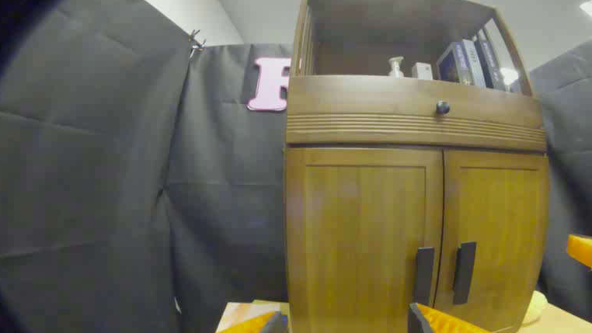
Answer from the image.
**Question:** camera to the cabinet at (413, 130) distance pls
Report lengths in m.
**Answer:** 0.315 m

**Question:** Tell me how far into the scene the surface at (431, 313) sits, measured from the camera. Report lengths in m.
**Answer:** 0.099 m

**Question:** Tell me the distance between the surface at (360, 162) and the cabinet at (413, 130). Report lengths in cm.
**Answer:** 9.3 cm

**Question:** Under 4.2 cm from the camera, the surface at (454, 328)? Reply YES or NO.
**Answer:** NO

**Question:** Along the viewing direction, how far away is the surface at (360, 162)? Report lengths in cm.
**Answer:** 32.5 cm

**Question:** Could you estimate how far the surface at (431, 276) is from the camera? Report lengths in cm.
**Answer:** 28.3 cm

